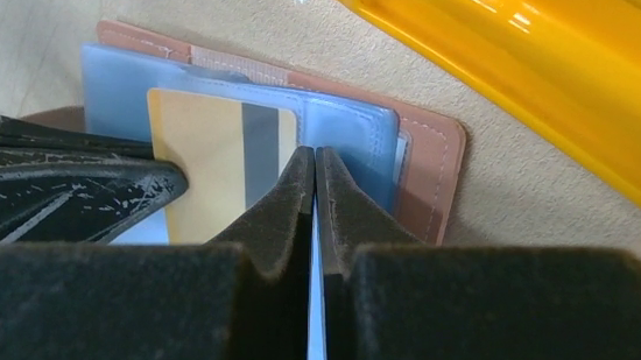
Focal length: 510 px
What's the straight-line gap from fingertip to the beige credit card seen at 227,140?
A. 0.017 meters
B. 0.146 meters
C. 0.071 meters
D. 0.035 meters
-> D. 0.035 meters
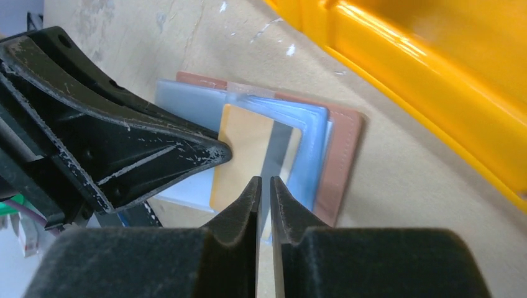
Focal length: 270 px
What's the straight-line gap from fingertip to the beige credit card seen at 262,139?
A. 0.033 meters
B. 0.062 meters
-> A. 0.033 meters
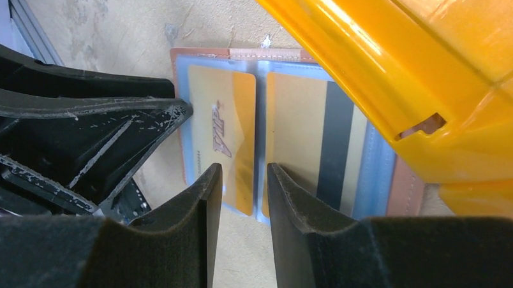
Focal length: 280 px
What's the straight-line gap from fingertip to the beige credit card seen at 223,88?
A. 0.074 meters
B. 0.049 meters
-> B. 0.049 meters
